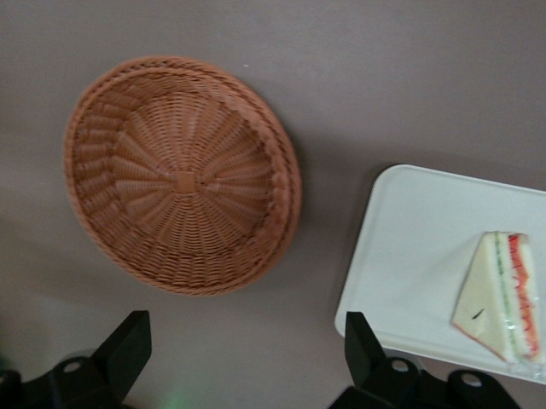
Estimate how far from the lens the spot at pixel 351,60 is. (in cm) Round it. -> Looks like 37 cm.
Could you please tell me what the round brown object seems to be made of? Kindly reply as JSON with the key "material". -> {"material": "wicker"}
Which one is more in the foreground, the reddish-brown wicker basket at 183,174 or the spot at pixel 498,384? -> The nearer one is the spot at pixel 498,384.
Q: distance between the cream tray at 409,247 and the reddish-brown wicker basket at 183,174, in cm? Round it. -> 31 cm or so.
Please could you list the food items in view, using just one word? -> Sandwich
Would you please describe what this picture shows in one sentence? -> A round brown wicker basket sits on a grey surface next to a white tray holding a wedge-shaped sandwich, with black gripper parts at the bottom edge.
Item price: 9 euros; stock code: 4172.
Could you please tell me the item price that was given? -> 9 euros
